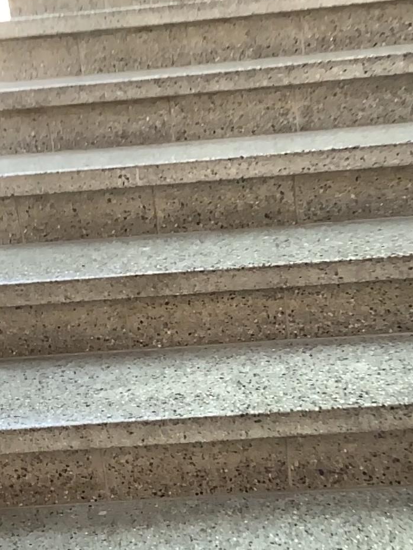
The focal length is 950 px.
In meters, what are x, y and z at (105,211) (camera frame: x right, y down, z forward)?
(-0.22, -0.14, 2.09)

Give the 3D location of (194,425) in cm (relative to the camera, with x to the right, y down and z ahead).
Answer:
(-2, 24, 154)

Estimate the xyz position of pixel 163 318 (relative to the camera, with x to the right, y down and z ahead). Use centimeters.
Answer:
(-8, 8, 182)

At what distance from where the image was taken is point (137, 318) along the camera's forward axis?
1.82m

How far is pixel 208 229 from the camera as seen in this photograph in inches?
80.5

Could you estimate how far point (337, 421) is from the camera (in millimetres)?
1492

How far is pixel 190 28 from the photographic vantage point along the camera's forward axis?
2.60 metres

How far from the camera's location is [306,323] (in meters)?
1.77

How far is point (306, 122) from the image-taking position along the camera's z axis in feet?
7.40

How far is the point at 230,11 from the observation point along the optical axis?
253 centimetres

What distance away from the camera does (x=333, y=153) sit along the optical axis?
2.01 metres

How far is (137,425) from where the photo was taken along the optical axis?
1555mm
